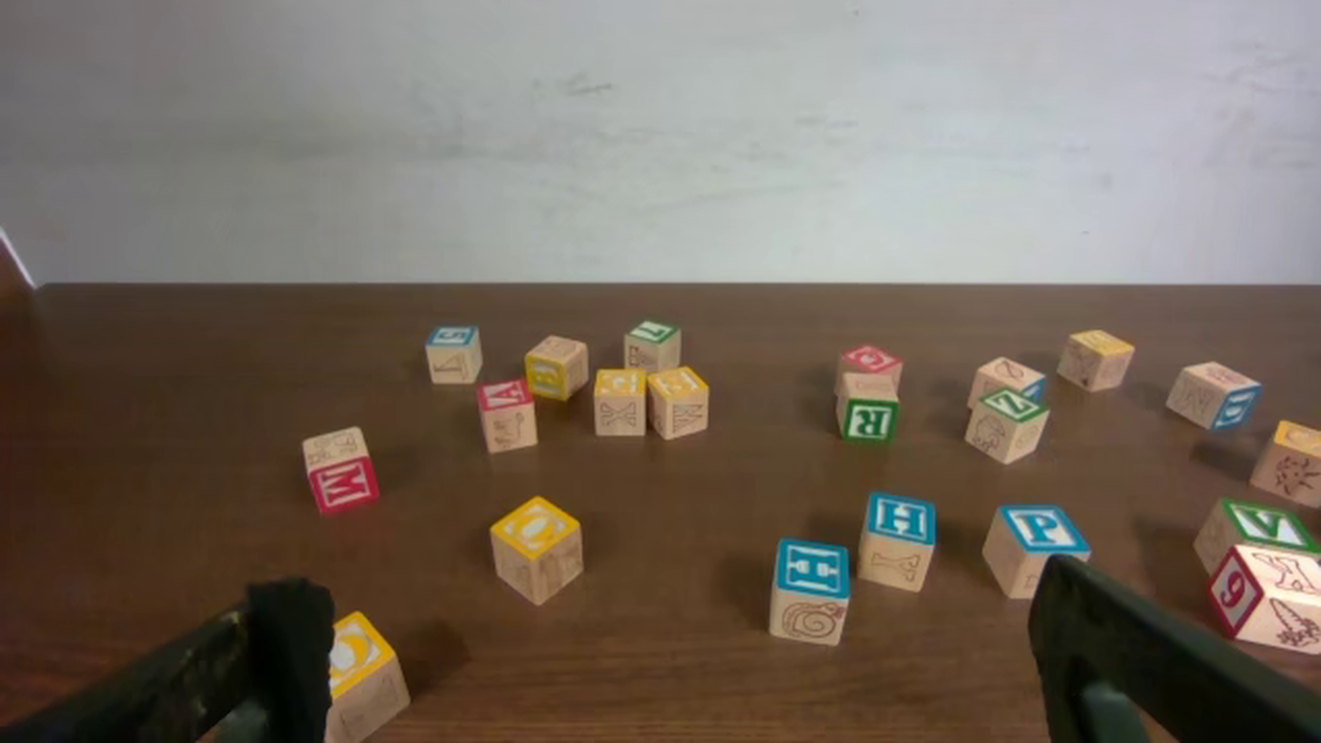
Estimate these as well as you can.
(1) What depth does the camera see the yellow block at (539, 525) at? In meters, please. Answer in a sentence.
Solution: The range from the camera to the yellow block at (539, 525) is 0.307 meters.
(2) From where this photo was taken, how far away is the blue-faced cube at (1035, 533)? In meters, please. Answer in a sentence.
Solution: Relative to the camera, the blue-faced cube at (1035, 533) sits at a depth of 0.306 meters.
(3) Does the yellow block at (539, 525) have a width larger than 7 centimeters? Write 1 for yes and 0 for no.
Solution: 0
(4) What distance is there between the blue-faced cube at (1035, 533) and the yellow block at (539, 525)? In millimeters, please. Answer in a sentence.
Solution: Between the blue-faced cube at (1035, 533) and the yellow block at (539, 525), the distance is 227 millimeters.
